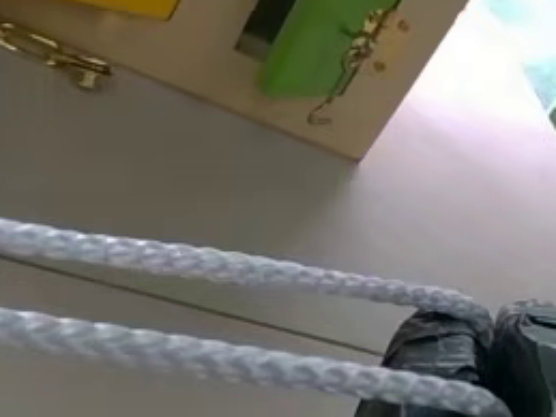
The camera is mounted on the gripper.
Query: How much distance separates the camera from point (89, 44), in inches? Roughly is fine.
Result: 13 in
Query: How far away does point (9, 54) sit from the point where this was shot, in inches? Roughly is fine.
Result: 13 in
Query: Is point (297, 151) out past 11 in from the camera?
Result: yes
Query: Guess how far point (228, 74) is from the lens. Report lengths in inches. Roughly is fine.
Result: 14 in
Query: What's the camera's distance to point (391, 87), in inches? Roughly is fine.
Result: 14 in
